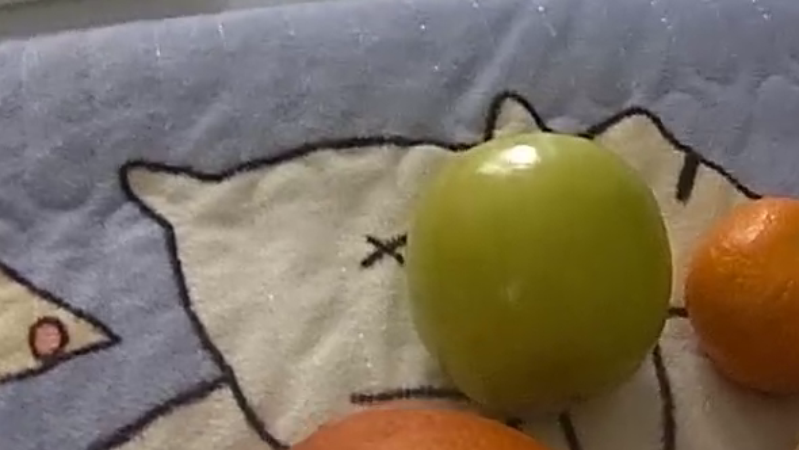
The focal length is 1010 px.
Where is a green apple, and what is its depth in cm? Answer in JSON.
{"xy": [539, 248], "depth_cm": 16.5}
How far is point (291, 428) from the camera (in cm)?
18.0
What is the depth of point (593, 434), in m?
0.187
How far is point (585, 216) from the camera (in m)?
0.167
